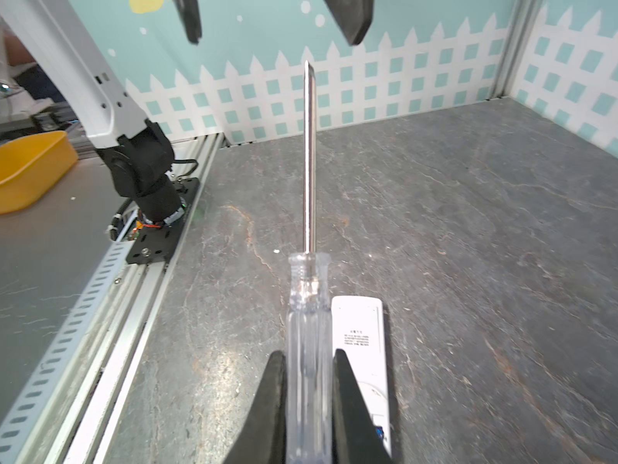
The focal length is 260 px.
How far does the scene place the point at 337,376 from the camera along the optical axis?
0.07 m

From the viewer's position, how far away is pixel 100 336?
325 mm

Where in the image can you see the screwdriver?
[308,289]

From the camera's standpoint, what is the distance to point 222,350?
29.2cm

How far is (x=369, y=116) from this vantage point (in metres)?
0.69

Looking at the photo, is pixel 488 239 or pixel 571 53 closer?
pixel 488 239

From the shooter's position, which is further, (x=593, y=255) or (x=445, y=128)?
(x=445, y=128)

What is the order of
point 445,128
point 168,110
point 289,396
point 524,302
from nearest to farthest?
point 289,396 < point 524,302 < point 445,128 < point 168,110

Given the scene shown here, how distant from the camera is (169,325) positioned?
0.32 metres

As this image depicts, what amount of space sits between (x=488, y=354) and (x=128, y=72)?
31.67 inches

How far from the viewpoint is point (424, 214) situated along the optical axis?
15.20 inches

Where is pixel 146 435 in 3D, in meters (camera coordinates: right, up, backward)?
(-0.150, -0.176, -0.248)

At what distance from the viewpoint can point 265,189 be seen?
19.13 inches

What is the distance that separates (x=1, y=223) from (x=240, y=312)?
590mm

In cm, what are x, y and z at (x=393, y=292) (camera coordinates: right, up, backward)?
(9.9, -6.6, -31.0)

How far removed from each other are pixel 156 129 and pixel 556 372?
52.0 centimetres

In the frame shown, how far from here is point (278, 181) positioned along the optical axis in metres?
0.50

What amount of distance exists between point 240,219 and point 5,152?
660 millimetres
